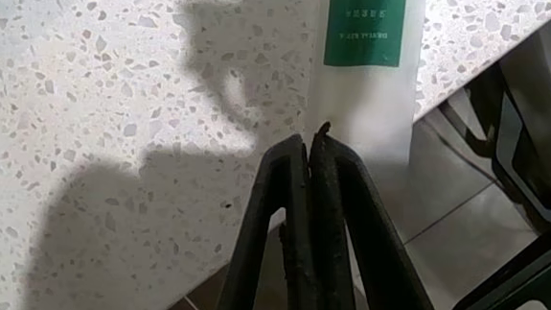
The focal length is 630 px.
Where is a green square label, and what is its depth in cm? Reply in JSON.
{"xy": [365, 4], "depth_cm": 21.0}
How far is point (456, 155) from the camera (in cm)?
107.2
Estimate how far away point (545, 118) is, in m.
0.84
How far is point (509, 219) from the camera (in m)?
1.10
